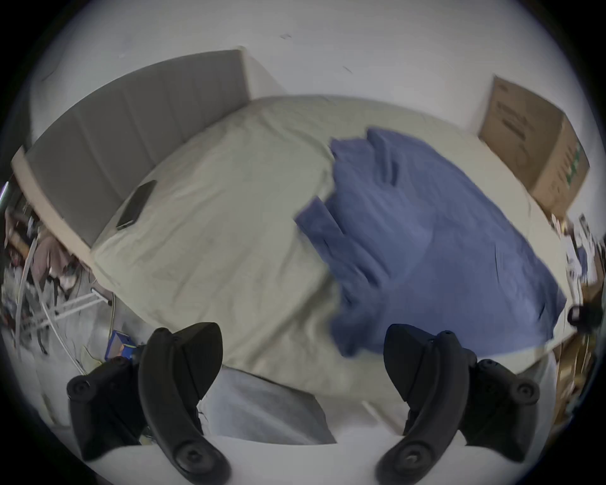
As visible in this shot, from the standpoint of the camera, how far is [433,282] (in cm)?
17.4

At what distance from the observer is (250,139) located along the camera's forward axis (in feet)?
1.325

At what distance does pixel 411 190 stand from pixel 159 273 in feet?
1.372

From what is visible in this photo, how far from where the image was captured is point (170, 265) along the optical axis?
0.205m

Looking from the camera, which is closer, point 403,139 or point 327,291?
point 327,291

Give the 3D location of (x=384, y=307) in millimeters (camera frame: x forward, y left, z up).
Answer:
(162, -82, -65)

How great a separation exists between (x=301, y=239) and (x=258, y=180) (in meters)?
0.150

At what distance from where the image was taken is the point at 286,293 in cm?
18.3

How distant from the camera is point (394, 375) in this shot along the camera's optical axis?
69mm

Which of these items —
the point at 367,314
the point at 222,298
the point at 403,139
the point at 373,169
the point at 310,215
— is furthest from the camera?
the point at 403,139

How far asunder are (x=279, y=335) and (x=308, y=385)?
0.187 feet

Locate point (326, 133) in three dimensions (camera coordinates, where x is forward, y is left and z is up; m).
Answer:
(0.393, -0.057, 0.274)

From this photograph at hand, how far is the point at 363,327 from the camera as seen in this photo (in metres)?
0.152

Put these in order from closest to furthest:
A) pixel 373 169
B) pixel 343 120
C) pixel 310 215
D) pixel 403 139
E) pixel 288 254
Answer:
1. pixel 288 254
2. pixel 310 215
3. pixel 373 169
4. pixel 403 139
5. pixel 343 120

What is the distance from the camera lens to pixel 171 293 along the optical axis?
7.14 inches

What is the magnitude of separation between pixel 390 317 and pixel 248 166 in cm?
34.2

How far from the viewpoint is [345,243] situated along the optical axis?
200mm

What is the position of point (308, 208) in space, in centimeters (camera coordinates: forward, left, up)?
(24.0, -0.7, 4.8)

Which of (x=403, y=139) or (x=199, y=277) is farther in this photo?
(x=403, y=139)

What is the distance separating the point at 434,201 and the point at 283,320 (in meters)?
0.302

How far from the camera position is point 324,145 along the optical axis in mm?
353

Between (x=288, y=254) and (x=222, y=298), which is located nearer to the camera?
(x=222, y=298)

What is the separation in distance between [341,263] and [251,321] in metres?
0.114
